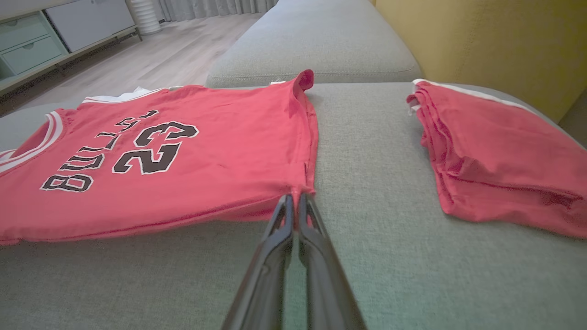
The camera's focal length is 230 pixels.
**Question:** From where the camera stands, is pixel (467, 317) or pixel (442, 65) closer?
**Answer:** pixel (467, 317)

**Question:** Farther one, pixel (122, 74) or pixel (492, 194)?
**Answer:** pixel (122, 74)

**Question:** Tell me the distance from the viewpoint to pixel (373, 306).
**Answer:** 14.4 cm

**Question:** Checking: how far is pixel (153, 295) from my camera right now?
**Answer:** 15.8 cm

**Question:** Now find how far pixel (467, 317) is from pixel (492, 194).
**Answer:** 9.7 cm

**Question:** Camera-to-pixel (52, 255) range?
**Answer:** 18.4 cm

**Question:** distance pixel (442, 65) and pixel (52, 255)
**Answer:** 68.9 cm

